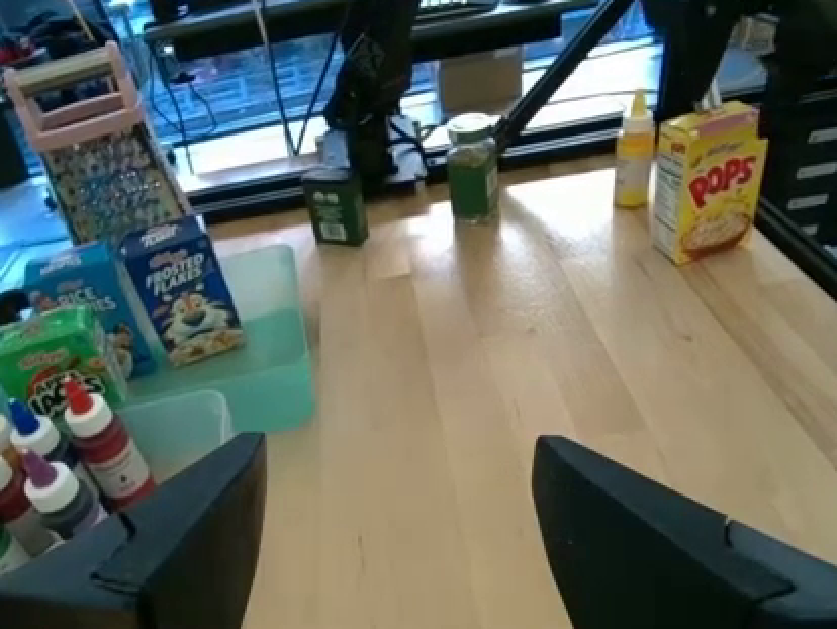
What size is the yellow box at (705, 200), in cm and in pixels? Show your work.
Physical size ≈ 13.1 cm
Edge pixels: (699, 258), (717, 109)
Size in the image = √((717 - 699)² + (258 - 109)²) = 150 px
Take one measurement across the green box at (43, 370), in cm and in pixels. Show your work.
Physical size ≈ 8.1 cm
Edge pixels: (0, 385), (111, 348)
Size in the image = √((111 - 0)² + (385 - 348)²) = 117 px
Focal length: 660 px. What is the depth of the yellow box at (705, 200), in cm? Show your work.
Depth = focal length · physical size / size in the image = 660 · 13.1 / 150 = 57.6 cm
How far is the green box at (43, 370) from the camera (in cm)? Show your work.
Depth = focal length · physical size / size in the image = 660 · 8.1 / 117 = 45.7 cm
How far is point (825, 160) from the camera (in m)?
0.778
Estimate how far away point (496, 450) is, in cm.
46.8
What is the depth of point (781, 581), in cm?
6.0
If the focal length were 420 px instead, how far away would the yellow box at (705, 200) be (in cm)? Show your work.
Depth = focal length · physical size / size in the image = 420 · 13.1 / 150 = 36.7 cm
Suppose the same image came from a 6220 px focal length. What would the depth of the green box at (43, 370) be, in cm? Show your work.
Depth = focal length · physical size / size in the image = 6220 · 8.1 / 117 = 430.6 cm
